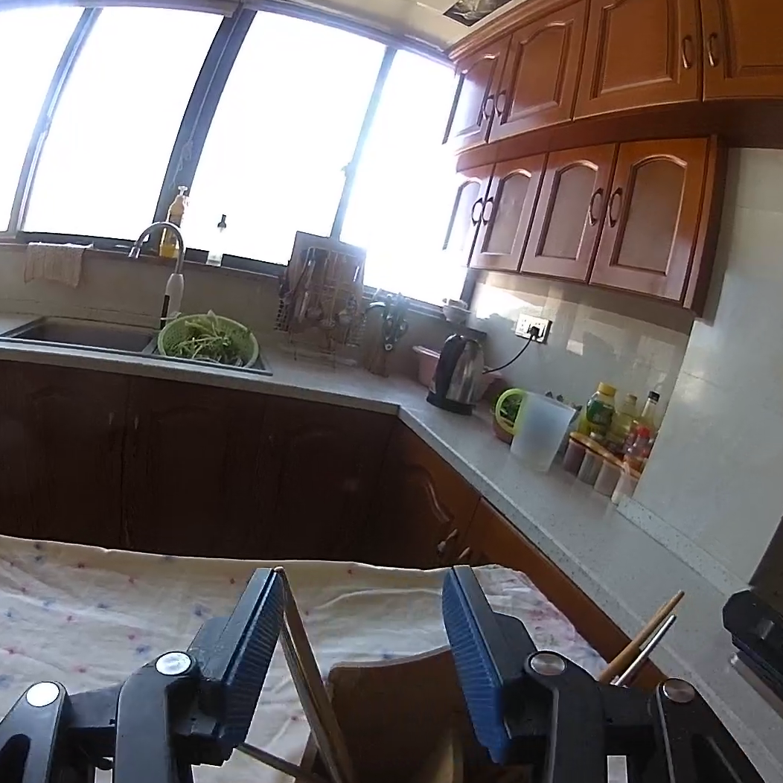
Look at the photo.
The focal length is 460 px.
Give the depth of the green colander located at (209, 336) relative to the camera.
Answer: Looks like 130 cm.
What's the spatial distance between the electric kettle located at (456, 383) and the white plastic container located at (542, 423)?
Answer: Looks like 40 cm.
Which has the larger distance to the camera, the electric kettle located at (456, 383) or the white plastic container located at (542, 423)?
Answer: The electric kettle.
